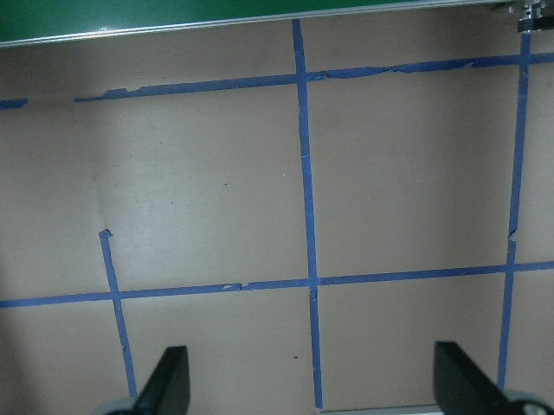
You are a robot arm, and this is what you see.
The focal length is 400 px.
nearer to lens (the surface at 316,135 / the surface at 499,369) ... the surface at 316,135
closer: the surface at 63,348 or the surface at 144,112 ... the surface at 144,112
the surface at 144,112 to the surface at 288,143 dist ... 16.3 centimetres
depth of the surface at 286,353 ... 52.3 centimetres
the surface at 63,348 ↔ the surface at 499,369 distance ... 57.5 centimetres
